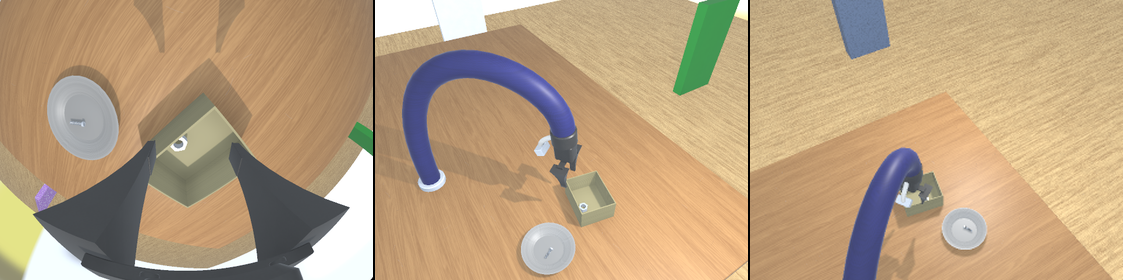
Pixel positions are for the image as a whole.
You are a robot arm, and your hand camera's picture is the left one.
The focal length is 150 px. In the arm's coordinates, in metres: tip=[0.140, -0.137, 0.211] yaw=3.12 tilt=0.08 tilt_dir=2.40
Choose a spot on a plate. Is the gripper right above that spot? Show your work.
Plate: at (81, 108)
Where the gripper would land: (184, 107)
Error right in the image ~ -0.177 m
Error up in the image ~ 0.003 m
Image right, in the arm's axes = (cos(yaw), sin(yaw)) = (cos(3.12), sin(3.12)) = (-1.000, 0.022)
Image up, in the arm's axes = (-sin(yaw), cos(yaw)) = (-0.022, -1.000)
Move = error right * image right + error up * image up = -0.177 * (-1.000, 0.022) + 0.003 * (-0.022, -1.000) = (0.177, -0.007) m
New position = tip + move = (0.140, -0.137) + (0.177, -0.007) = (0.317, -0.144) m
Distance to move = sqrt(0.177**2 + (-0.007)**2) = 0.177 m
Lined up (within 0.02 m)? 0.177 >= 0.02, so no
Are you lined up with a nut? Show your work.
Nut: at (180, 145)
Where the gripper would land: (184, 107)
Error right in the image ~ -0.005 m
Error up in the image ~ -0.064 m
Image right, in the arm's axes = (cos(yaw), sin(yaw)) = (cos(3.12), sin(3.12)) = (-1.000, 0.022)
Image up, in the arm's axes = (-sin(yaw), cos(yaw)) = (-0.022, -1.000)
Move = error right * image right + error up * image up = -0.005 * (-1.000, 0.022) + (-0.064) * (-0.022, -1.000) = (0.006, 0.064) m
New position = tip + move = (0.140, -0.137) + (0.006, 0.064) = (0.146, -0.073) m
Distance to move = sqrt(0.006**2 + 0.064**2) = 0.064 m
Lined up (within 0.02 m)? 0.064 >= 0.02, so no
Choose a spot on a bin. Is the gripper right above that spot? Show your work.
Bin: at (199, 156)
Where the gripper would land: (184, 107)
Error right in the image ~ 0.030 m
Error up in the image ~ -0.091 m
Image right, in the arm's axes = (cos(yaw), sin(yaw)) = (cos(3.12), sin(3.12)) = (-1.000, 0.022)
Image up, in the arm's axes = (-sin(yaw), cos(yaw)) = (-0.022, -1.000)
Move = error right * image right + error up * image up = 0.030 * (-1.000, 0.022) + (-0.091) * (-0.022, -1.000) = (-0.028, 0.092) m
New position = tip + move = (0.140, -0.137) + (-0.028, 0.092) = (0.112, -0.045) m
Distance to move = sqrt((-0.028)**2 + 0.092**2) = 0.096 m
Lined up (within 0.02 m)? 0.096 >= 0.02, so no
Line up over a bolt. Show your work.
Bolt: at (78, 123)
Where the gripper would land: (184, 107)
Error right in the image ~ -0.186 m
Error up in the image ~ -0.022 m
Image right, in the arm's axes = (cos(yaw), sin(yaw)) = (cos(3.12), sin(3.12)) = (-1.000, 0.022)
Image up, in the arm's axes = (-sin(yaw), cos(yaw)) = (-0.022, -1.000)
Move = error right * image right + error up * image up = -0.186 * (-1.000, 0.022) + (-0.022) * (-0.022, -1.000) = (0.186, 0.018) m
New position = tip + move = (0.140, -0.137) + (0.186, 0.018) = (0.326, -0.119) m
Distance to move = sqrt(0.186**2 + 0.018**2) = 0.187 m
Already lined up (within 0.02 m)? 0.187 >= 0.02, so no
